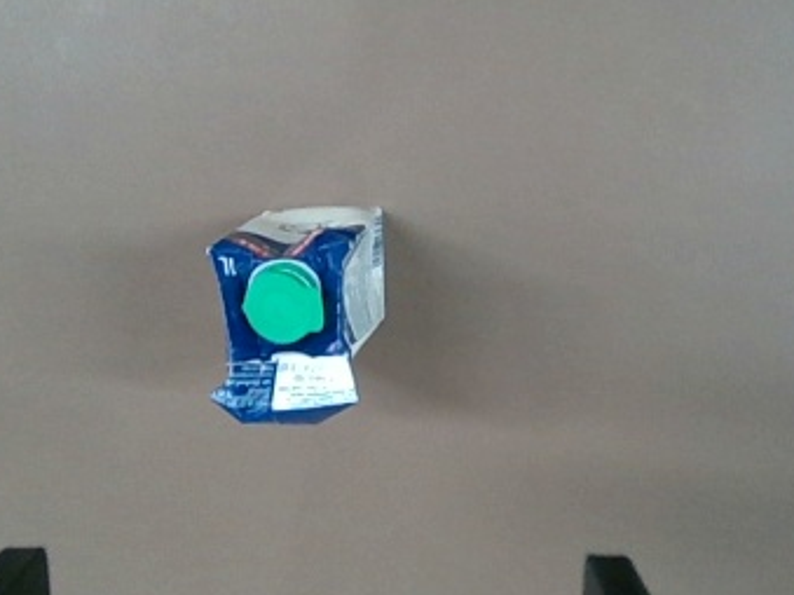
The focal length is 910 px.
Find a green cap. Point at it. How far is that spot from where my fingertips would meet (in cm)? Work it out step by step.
Where the fingertips would meet: at (325, 577), depth ~ 16.4 cm
Green cap: at (282, 301), depth ~ 37.0 cm
Ahead = object depth - fingertip depth = 37.0 - 16.4 = 20.6 cm
Right of the fingertips ~ -3.1 cm
Down from the fingertips ~ -3.8 cm
Distance = sqrt(ahead**2 + right**2 + down**2) = sqrt(20.6**2 + (-3.1)**2 + (-3.8)**2) = 21.2 cm
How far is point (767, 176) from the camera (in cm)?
54.8
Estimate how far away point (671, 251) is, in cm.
55.6
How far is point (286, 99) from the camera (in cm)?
55.6
